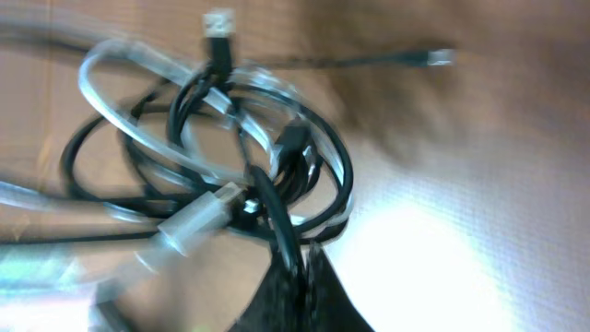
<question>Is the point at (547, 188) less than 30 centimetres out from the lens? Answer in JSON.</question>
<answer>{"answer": true}</answer>
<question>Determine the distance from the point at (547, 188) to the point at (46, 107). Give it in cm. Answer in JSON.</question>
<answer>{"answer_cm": 84.9}</answer>
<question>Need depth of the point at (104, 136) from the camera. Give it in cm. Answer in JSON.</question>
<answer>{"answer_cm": 47.3}</answer>
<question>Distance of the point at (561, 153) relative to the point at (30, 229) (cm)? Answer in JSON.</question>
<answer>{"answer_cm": 97.4}</answer>
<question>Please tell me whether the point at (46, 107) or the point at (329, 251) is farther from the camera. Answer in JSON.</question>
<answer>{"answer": "point at (46, 107)"}</answer>
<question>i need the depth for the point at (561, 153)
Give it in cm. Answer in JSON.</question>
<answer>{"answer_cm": 14.8}</answer>
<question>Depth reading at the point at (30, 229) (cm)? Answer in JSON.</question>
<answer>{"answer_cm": 72.1}</answer>
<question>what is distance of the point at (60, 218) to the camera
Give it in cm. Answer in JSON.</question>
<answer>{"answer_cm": 63.2}</answer>
